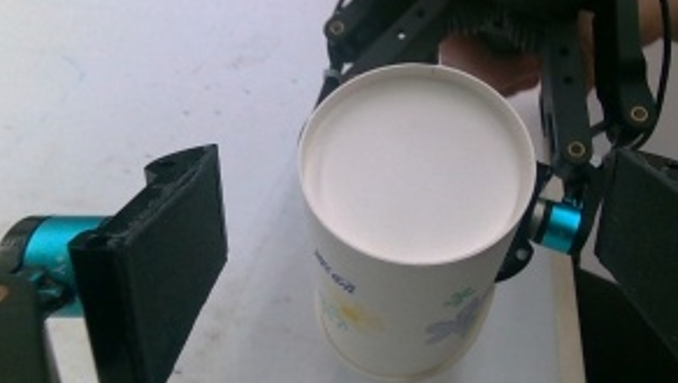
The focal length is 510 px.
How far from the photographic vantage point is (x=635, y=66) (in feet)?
0.50

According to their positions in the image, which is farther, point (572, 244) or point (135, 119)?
point (135, 119)

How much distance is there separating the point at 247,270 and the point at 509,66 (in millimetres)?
151

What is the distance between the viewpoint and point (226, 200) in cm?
27.1

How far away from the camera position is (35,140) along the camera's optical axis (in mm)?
296

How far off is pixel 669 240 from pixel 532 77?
0.509ft

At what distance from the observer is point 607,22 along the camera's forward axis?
0.16 meters

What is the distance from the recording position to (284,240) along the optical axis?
0.832 feet

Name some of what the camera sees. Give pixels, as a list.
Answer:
- cup (414, 205)

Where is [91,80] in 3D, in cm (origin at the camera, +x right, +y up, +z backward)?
(-16.3, 7.4, -33.8)

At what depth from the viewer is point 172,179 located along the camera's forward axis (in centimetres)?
8.9

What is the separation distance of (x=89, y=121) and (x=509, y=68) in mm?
244

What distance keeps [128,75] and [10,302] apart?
0.31m

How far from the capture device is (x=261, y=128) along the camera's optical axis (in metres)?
0.31

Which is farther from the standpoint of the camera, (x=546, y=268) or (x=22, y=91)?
(x=22, y=91)

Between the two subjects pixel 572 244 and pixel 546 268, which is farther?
pixel 546 268

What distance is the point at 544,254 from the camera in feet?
0.83

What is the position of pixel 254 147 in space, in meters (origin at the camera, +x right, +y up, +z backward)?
(-0.050, 0.026, -0.300)
